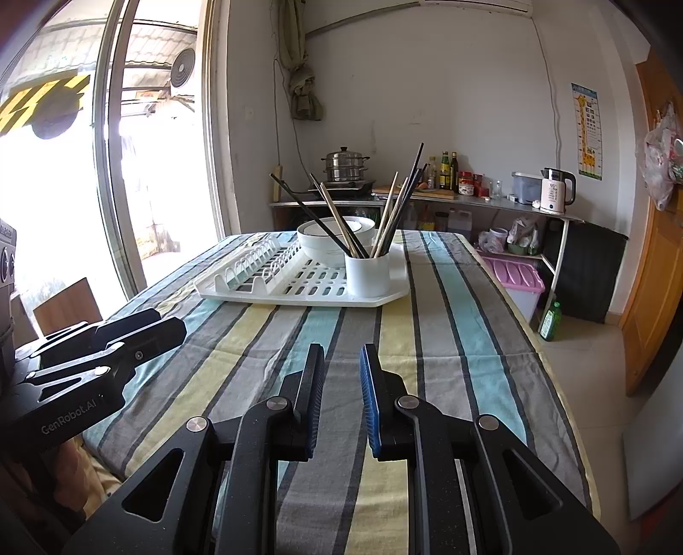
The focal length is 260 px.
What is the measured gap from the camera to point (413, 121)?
4.718ft

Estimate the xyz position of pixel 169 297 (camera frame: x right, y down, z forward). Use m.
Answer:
(-0.341, 0.023, 0.449)

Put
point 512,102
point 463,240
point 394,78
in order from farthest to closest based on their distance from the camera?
point 394,78 → point 512,102 → point 463,240

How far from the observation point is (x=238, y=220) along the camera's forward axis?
1.357 m

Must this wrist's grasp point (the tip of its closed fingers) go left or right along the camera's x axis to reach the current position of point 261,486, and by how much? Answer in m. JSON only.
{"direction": "left", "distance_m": 0.019}

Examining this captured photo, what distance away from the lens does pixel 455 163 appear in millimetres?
1418

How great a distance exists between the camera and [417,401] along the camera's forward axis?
7.8 centimetres

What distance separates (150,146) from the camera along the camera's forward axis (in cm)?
206.9

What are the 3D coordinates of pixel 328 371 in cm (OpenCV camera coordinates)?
(-1.2, 9.1, 27.1)

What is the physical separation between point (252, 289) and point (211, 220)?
3.894 feet

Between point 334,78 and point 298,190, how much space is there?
2.983 feet

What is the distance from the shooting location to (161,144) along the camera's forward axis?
7.315 feet

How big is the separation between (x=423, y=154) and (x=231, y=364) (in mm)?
1696

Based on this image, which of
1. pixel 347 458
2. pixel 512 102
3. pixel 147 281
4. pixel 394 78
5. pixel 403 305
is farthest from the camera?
pixel 394 78

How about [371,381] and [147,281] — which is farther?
[147,281]

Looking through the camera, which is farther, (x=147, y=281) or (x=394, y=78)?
(x=394, y=78)

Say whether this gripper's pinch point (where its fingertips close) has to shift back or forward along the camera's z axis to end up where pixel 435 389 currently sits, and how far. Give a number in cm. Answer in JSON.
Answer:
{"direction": "forward", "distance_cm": 10.6}

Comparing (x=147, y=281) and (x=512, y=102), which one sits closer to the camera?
(x=147, y=281)

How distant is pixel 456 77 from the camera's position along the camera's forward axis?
117.7 centimetres

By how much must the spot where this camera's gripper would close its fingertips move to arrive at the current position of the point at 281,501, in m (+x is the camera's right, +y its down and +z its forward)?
(-0.044, 0.122, 0.012)

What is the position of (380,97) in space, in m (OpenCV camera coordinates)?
(0.278, -1.285, 1.433)

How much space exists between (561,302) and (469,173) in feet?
3.485

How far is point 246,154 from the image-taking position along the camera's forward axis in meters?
1.279

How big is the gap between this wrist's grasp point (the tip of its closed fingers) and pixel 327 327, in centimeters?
21.6

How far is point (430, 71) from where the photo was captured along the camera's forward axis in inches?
48.08

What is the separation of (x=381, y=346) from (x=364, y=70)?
6.251ft

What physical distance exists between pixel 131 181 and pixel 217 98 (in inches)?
65.92
